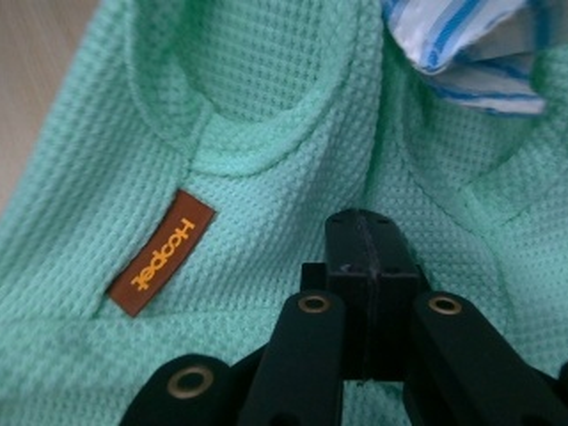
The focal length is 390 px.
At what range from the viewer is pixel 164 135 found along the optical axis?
4.54 inches

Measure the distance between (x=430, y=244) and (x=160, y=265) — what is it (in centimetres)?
6.6

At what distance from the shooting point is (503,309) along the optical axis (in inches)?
3.34

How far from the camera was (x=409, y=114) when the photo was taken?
11.4 cm

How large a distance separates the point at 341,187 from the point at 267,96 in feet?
0.12

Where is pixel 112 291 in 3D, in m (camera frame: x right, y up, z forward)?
(-0.042, -0.019, 0.098)

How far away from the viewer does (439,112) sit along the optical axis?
106 mm

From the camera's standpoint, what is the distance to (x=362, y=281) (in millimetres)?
71

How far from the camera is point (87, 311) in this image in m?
0.10

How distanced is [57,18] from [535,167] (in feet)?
0.62

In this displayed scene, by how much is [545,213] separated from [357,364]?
0.199 feet

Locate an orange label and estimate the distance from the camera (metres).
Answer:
(160, 251), 0.099 metres

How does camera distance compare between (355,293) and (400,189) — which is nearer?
(355,293)

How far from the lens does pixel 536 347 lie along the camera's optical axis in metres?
0.08

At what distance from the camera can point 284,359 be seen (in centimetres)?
5.6

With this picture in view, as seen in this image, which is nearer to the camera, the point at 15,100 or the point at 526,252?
the point at 526,252

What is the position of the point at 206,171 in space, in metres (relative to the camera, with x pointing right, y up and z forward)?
(-0.021, 0.012, 0.109)

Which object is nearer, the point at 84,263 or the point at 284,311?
the point at 284,311
